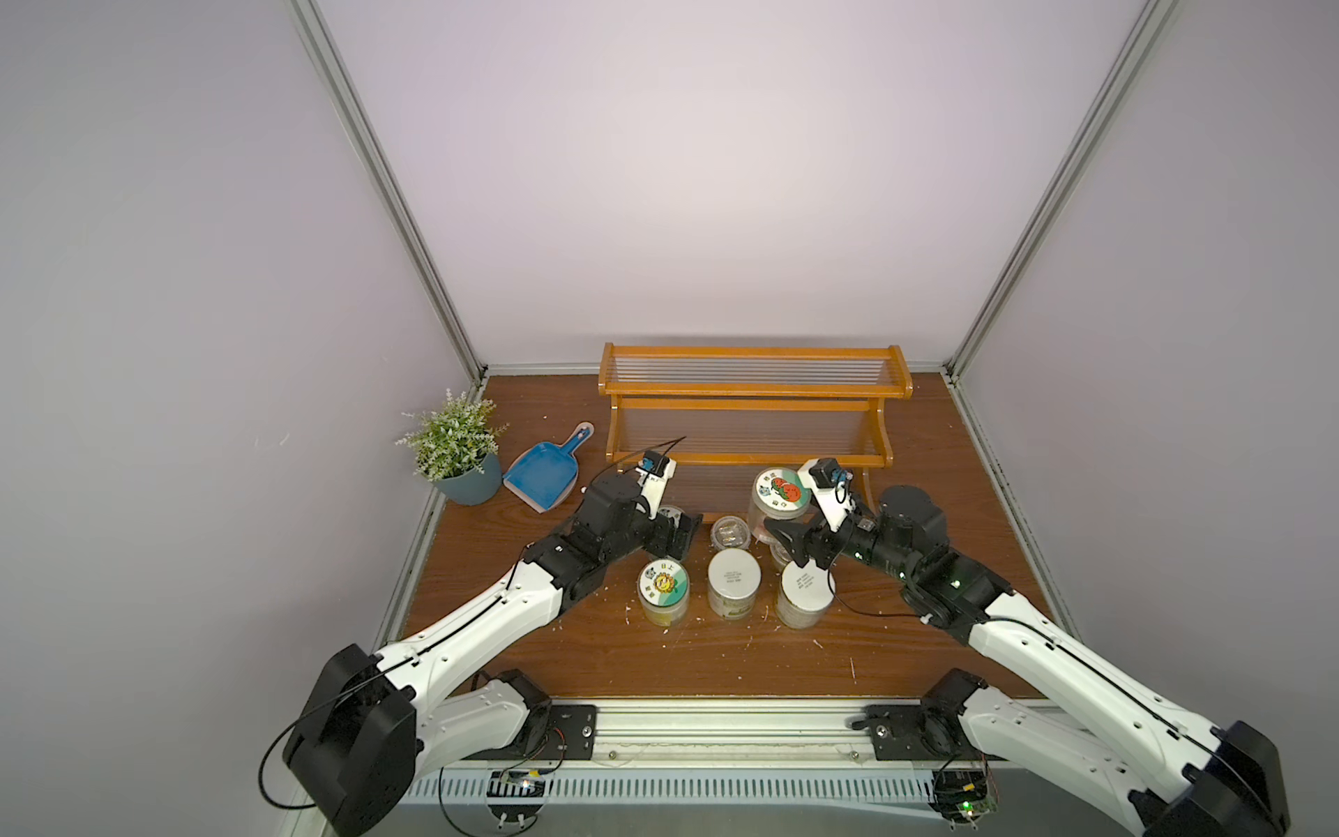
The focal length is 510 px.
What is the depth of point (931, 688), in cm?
68.6
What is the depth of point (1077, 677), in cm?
46.3
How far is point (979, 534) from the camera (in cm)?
96.8
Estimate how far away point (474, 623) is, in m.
0.493
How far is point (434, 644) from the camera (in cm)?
46.3
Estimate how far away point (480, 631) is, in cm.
48.9
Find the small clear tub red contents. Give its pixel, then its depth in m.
(729, 531), 0.893 m
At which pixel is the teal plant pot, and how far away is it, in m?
(476, 486), 0.915 m
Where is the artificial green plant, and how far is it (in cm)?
(453, 438), 89.0 cm
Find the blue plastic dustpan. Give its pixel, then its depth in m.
(543, 474), 1.048 m
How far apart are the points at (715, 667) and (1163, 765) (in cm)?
54.2
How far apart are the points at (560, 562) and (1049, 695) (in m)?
0.520
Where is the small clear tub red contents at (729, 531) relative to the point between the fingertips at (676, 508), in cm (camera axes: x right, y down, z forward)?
9.1, 5.5, 6.8
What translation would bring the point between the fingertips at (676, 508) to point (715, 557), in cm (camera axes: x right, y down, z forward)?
6.4, 8.1, 0.1
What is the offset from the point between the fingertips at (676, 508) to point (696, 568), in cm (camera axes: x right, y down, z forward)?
3.2, 9.9, 0.1
